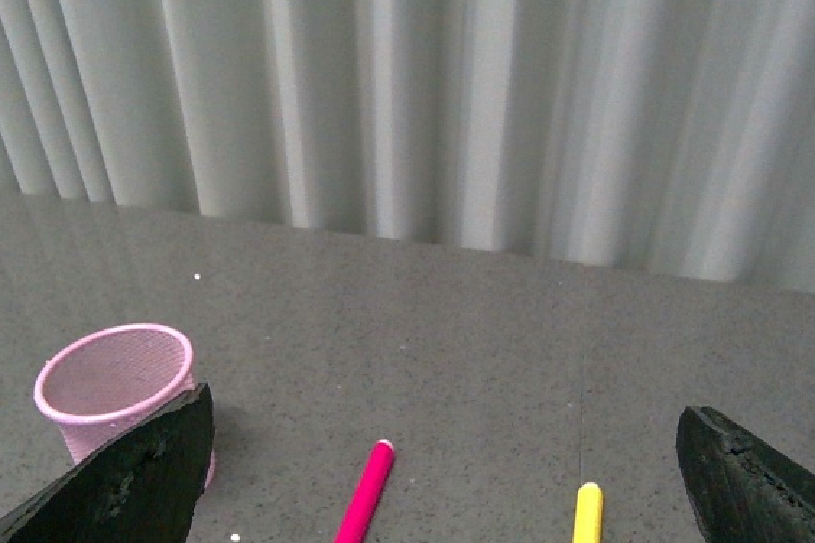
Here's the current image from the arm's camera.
The gripper tips — how far from the pink pen @ [359, 513]?
Options: 58 cm | 14 cm | 118 cm | 28 cm
28 cm
The gripper tips — how far from the cup @ [116, 383]?
Options: 69 cm | 35 cm
35 cm
